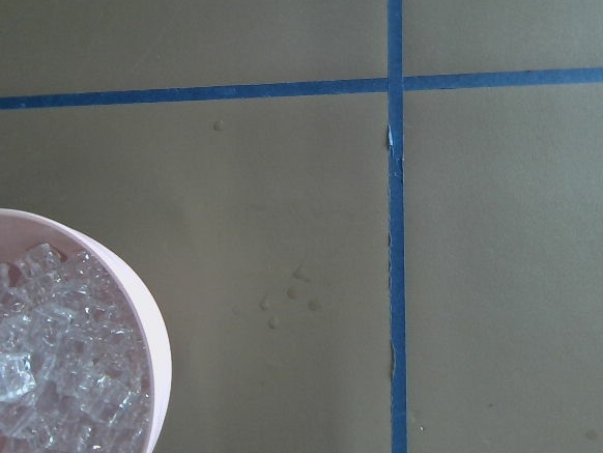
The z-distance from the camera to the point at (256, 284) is 13.7 in.
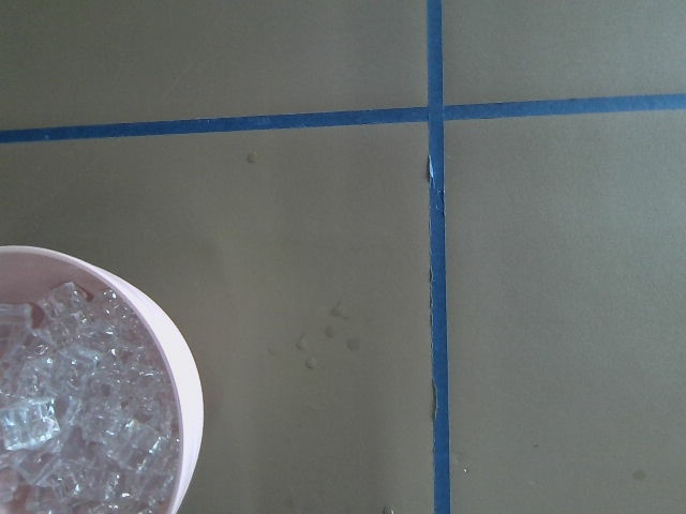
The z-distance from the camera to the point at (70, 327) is 12.6 in.
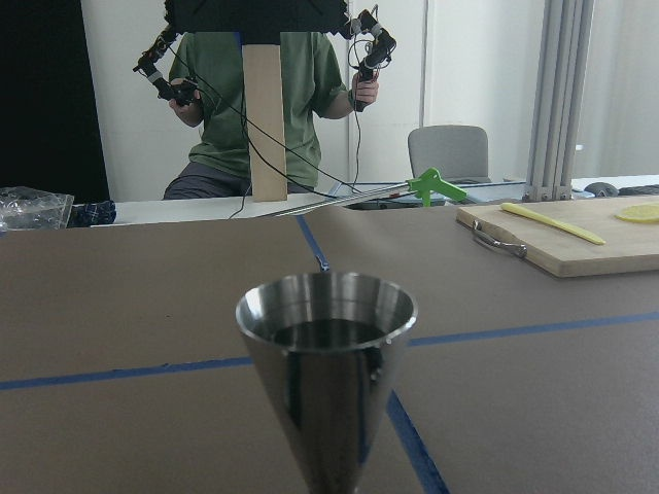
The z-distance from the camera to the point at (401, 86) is 101.7 in.
